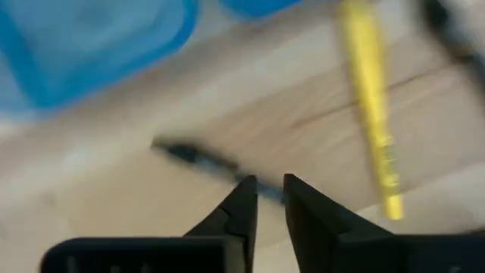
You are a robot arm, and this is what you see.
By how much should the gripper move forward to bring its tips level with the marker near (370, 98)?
Roughly 4.8 centimeters
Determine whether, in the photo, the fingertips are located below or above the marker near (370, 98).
Below
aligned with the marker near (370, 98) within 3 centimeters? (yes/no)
No
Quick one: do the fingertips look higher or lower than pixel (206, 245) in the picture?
Higher
